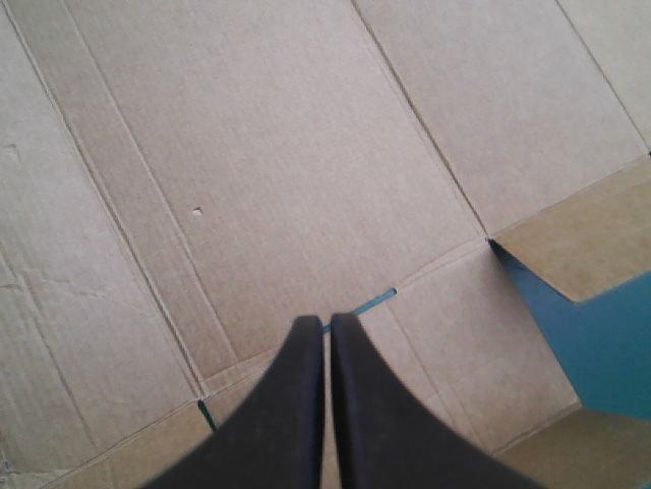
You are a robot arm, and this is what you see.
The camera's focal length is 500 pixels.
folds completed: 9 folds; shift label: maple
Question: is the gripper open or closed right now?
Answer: closed, or very nearly

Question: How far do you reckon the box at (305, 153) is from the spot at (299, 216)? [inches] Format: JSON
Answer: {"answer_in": 1.4}

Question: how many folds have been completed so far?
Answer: 9 folds have been completed so far.

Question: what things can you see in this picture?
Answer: an opened-out cardboard box and dark gripper fingers

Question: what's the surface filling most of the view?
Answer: plain brown cardboard with creases

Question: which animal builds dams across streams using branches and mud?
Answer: a beaver

